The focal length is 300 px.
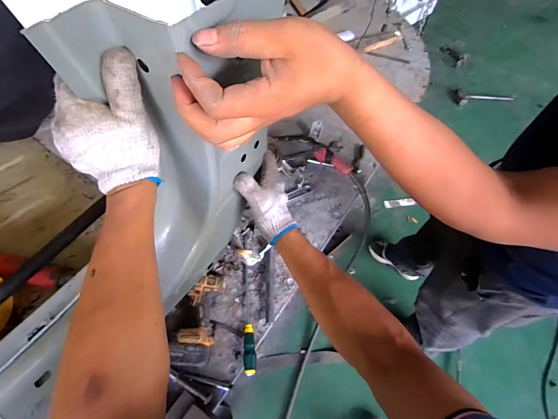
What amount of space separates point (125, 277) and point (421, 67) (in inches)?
68.14

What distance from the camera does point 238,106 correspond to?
23.0 cm

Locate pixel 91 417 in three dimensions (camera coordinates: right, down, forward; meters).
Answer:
(-0.136, 0.150, 0.217)

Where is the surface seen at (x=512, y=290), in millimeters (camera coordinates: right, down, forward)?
(485, 169, 623)

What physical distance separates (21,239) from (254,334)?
608mm

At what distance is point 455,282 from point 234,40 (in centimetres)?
79.6

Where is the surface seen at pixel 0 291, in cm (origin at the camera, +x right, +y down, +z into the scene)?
(-43.3, 12.7, 46.7)

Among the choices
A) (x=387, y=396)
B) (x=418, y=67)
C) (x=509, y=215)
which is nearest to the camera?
(x=509, y=215)

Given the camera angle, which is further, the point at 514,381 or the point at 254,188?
the point at 514,381

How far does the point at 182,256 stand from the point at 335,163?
0.812m

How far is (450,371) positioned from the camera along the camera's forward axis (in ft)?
4.469

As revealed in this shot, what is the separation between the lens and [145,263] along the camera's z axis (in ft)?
0.965

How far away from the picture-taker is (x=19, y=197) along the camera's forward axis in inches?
25.77

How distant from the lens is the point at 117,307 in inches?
10.37

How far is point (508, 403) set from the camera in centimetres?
130.1

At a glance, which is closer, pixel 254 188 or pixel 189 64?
pixel 189 64

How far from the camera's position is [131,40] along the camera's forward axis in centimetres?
26.1

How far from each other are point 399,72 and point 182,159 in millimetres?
1463

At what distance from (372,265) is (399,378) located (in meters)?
1.253

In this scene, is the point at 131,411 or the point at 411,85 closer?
the point at 131,411

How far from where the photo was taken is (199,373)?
81.4 cm

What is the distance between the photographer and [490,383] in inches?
52.47

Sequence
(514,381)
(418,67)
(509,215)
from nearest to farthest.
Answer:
(509,215)
(514,381)
(418,67)
